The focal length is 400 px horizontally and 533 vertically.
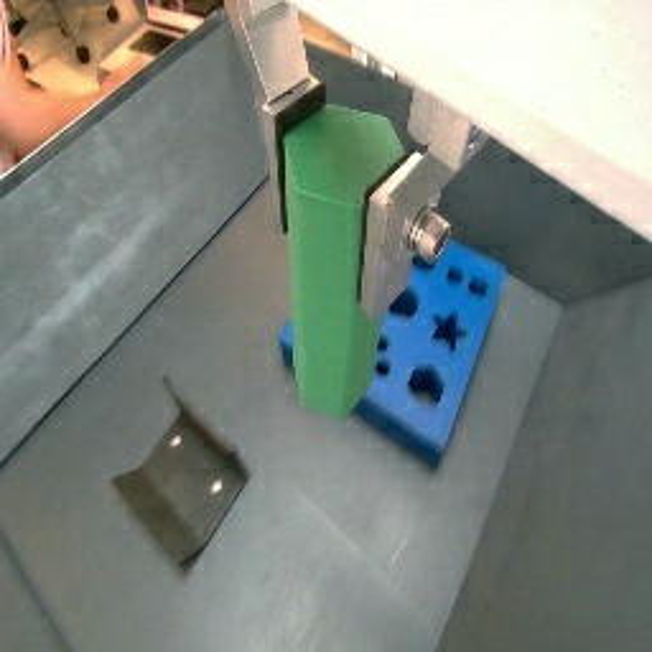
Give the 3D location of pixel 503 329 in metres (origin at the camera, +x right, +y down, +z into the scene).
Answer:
(0.264, 0.004, 0.567)

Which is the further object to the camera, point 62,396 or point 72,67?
point 72,67

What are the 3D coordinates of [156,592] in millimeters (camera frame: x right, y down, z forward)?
(-183, 226, 446)

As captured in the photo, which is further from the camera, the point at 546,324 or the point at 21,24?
the point at 21,24

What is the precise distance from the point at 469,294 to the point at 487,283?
30 millimetres

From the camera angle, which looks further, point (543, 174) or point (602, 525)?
point (543, 174)

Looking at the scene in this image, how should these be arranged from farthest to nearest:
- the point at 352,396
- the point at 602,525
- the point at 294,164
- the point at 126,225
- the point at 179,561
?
1. the point at 126,225
2. the point at 179,561
3. the point at 602,525
4. the point at 352,396
5. the point at 294,164

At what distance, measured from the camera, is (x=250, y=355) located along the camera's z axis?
575 mm

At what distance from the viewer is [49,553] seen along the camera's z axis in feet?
1.544

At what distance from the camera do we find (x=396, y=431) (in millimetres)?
489

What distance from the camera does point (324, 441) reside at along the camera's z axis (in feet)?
1.678

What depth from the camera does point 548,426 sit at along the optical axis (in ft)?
1.530

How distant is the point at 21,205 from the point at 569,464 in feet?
2.380

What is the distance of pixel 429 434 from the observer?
453mm

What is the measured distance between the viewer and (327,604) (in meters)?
0.430

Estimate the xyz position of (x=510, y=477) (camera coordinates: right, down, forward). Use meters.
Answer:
(0.226, 0.134, 0.464)

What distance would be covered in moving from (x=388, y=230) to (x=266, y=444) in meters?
0.438

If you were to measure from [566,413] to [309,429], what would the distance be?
30.7 centimetres

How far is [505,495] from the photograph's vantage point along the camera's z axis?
45.3 centimetres

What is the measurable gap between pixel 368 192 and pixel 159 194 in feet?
1.992

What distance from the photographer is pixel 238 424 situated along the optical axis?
0.530 meters

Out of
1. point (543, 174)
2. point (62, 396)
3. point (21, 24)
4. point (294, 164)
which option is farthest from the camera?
point (21, 24)

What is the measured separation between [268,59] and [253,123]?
25.90 inches
